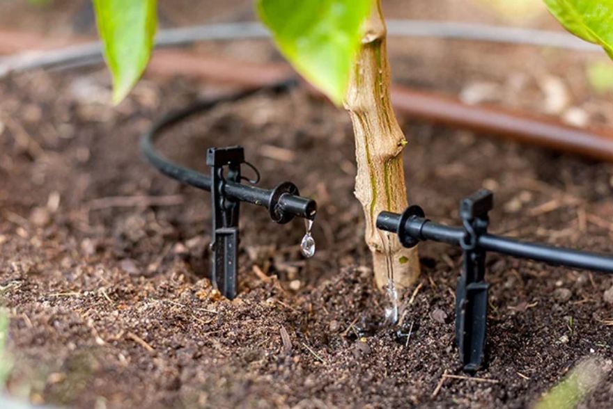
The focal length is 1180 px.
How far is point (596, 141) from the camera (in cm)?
64.3
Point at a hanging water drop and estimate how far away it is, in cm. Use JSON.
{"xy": [308, 241], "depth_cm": 47.6}
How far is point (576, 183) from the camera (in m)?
0.646
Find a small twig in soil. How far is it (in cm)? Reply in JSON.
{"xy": [135, 202], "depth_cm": 62.0}
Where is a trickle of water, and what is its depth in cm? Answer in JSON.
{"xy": [390, 284], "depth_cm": 48.5}
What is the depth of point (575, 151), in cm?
65.4
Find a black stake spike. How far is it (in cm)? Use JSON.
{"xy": [472, 282], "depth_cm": 43.3}
